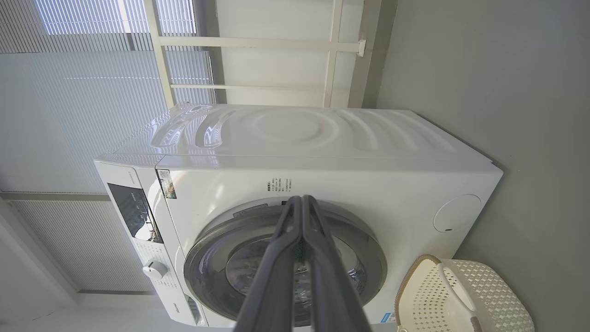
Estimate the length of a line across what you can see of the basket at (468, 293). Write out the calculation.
Actual size ~ 24.3 cm
Endpoints: (398, 293), (513, 293)
Size in the image = 513 - 398 = 115 px
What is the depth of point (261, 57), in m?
1.030
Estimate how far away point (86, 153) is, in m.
1.258
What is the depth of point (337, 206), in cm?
42.8
